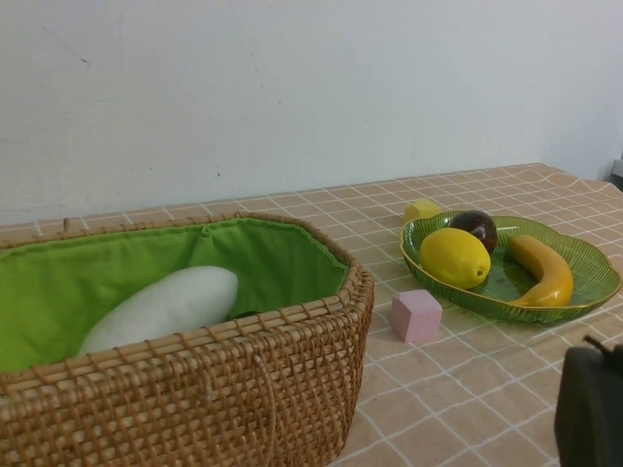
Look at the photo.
<question>For the lemon to come early in a sideways sweep across the picture, which side should the sweep start on, right or left?</question>
<answer>right</answer>
<question>Is the lemon closest to the left or right edge of the photo?</question>
<answer>right</answer>
